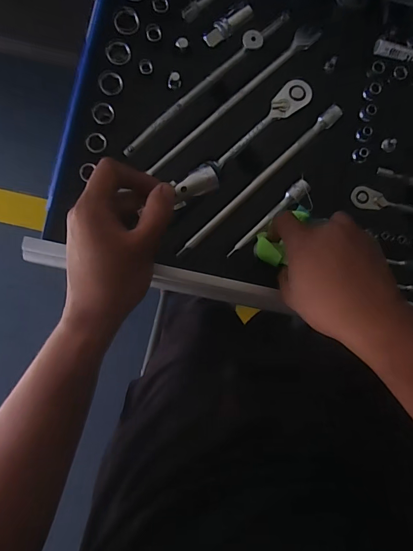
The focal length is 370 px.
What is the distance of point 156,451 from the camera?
374mm

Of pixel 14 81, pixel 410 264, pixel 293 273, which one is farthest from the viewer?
pixel 14 81

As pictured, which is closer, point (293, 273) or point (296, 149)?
point (293, 273)

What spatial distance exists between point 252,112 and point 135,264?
23.4 centimetres

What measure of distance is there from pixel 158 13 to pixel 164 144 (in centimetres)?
13.9

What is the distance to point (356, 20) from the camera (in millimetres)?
413

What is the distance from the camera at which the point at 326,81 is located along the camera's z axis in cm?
41.9

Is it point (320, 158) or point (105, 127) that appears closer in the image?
point (105, 127)

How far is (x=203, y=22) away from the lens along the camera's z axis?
1.318ft

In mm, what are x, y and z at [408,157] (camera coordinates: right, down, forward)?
(232, -135, 430)

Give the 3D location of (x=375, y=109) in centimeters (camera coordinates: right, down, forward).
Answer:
(19.2, -18.8, 42.3)

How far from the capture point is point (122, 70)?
1.257 ft

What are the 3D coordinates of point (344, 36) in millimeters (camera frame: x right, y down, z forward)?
(153, -265, 415)

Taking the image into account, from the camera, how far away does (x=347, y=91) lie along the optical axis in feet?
1.385

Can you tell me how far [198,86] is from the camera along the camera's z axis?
40.0cm

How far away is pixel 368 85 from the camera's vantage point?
0.423 meters

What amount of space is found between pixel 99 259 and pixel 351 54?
0.364 metres

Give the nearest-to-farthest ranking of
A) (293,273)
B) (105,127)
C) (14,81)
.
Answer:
(293,273) → (105,127) → (14,81)

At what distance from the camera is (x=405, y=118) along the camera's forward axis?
1.397ft

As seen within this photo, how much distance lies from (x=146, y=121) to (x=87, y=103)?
0.060m

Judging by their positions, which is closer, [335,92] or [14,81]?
[335,92]

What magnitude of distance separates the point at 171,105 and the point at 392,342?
310 millimetres

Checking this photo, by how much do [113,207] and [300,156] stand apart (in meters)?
0.238
